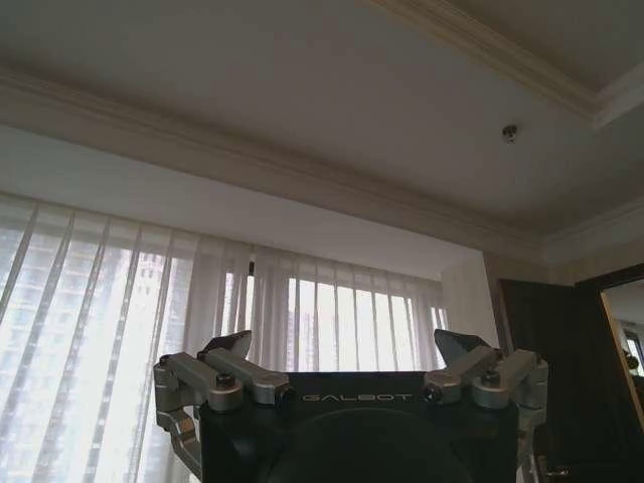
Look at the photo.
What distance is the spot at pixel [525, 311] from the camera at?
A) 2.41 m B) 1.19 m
A
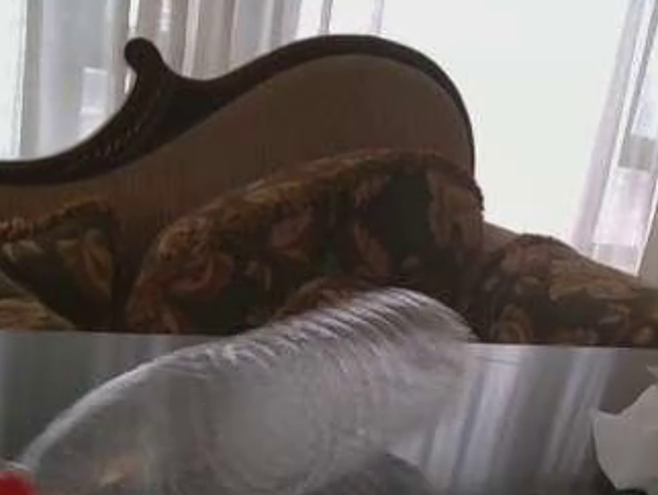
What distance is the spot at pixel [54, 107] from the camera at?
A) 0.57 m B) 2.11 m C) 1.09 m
B
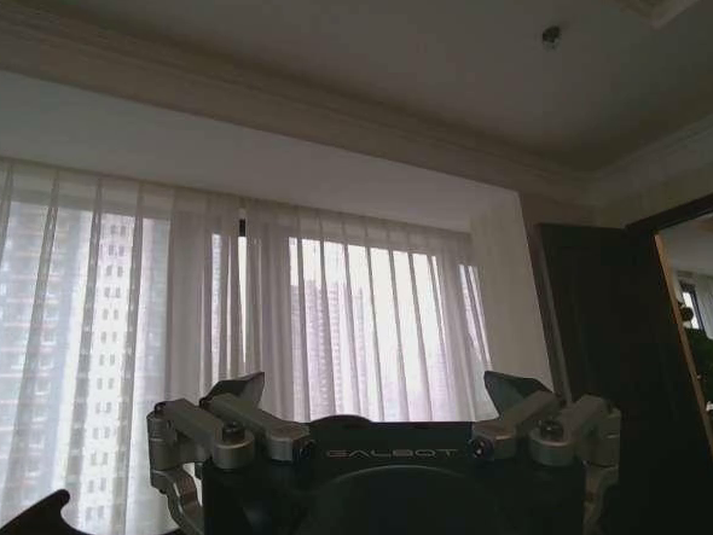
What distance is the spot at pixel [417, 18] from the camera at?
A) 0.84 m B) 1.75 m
B
